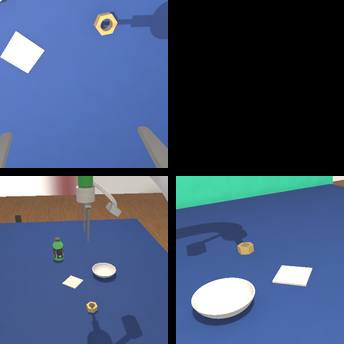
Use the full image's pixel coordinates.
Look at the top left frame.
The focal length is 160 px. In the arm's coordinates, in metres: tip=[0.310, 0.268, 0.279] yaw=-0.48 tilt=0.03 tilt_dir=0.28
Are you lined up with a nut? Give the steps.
Nut: pixel (110, 26)
Spot straight below the gripper: (60, 30)
Gap right in the image ≈ 0.105 m
Gap up in the image ≈ 0.008 m
Image right, in the arm's axes = (cos(yaw), sin(yaw)) = (cos(-0.48), sin(-0.48)) = (0.887, -0.462)
Image up, in the arm's axes = (-sin(yaw), cos(yaw)) = (0.462, 0.887)
Move = gap right × image right + gap up × image up = 0.105 × (0.887, -0.462) + 0.008 × (0.462, 0.887) = (0.097, -0.041) m
Target = tip + move = (0.310, 0.268) + (0.097, -0.041) = (0.407, 0.227) m
Distance to move = √(0.097² + (-0.041)²) = 0.105 m
Lined up (within 0.02 m)? 0.105 ≥ 0.02, so no
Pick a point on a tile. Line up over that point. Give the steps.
Tile: pixel (22, 52)
Spot straight below the gripper: (60, 30)
Gap right in the image ≈ -0.086 m
Gap up in the image ≈ -0.045 m
Image right, in the arm's axes = (cos(yaw), sin(yaw)) = (cos(-0.48), sin(-0.48)) = (0.887, -0.462)
Image up, in the arm's axes = (-sin(yaw), cos(yaw)) = (0.462, 0.887)
Move = gap right × image right + gap up × image up = -0.086 × (0.887, -0.462) + (-0.045) × (0.462, 0.887) = (-0.097, 0.000) m
Target = tip + move = (0.310, 0.268) + (-0.097, 0.000) = (0.213, 0.268) m
Distance to move = √((-0.097)² + 0.000²) = 0.097 m
Lined up to begin with (within 0.02 m)? 0.097 ≥ 0.02, so no
